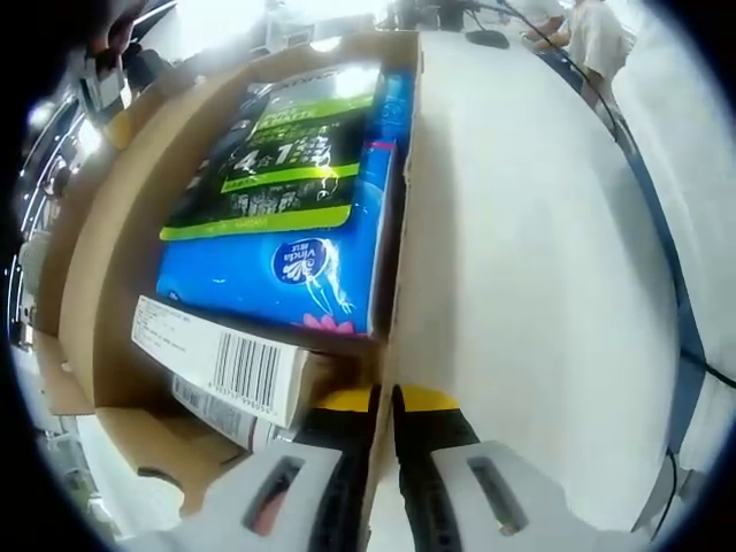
the point at <349, 97> z-depth ... 0.115 meters.
camera proximity the point at <352, 146> vs the point at <490, 122> ... The point at <352, 146>.
closer to viewer the point at <460, 212> vs the point at <490, 428> ... The point at <490, 428>.
Distance (the point at <490, 122>, the point at <352, 146>) ... 0.162 meters.
the point at <192, 248> depth (from camera) ... 0.093 meters.
3D dist the point at <460, 212> to the point at <349, 97> ... 0.101 meters.
line length the point at <539, 420> to the point at <490, 428> ... 0.032 meters.
